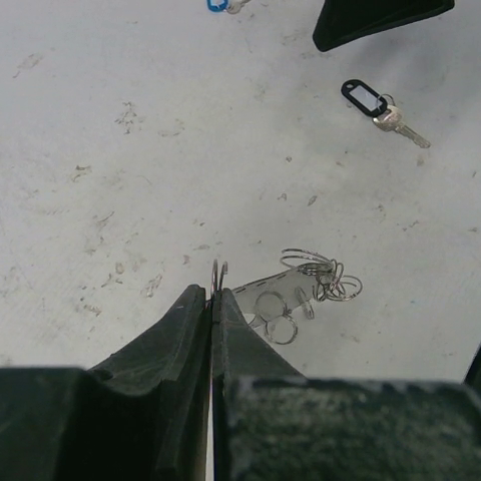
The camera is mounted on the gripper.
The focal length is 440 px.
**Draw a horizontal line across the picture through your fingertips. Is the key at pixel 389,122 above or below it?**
above

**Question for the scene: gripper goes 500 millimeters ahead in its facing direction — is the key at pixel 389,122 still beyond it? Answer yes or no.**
no

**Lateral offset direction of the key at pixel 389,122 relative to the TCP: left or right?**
right

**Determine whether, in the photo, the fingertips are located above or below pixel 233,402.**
above

